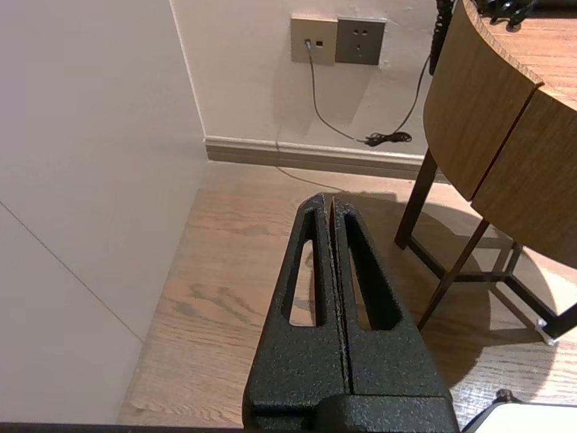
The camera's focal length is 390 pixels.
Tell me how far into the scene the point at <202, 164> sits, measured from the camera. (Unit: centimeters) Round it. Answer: 99 cm.
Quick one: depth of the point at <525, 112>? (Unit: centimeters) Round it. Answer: 32 cm.
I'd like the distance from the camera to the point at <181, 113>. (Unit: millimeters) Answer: 848 mm.
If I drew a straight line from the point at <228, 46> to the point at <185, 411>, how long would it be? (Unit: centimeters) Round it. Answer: 71 cm.
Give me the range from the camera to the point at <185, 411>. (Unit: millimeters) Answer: 727 mm.
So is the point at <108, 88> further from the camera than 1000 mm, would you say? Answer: No.
